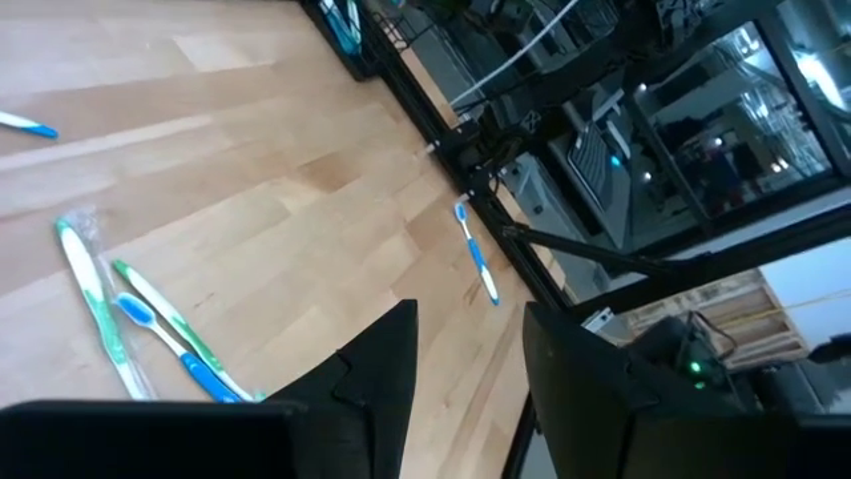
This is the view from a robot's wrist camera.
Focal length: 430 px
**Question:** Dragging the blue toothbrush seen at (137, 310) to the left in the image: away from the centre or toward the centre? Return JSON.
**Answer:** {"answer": "away from the centre"}

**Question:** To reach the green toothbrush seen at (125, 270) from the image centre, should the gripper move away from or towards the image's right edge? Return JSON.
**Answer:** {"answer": "away from"}

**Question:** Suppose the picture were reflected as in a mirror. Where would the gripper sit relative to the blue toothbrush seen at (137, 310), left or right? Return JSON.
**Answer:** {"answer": "left"}

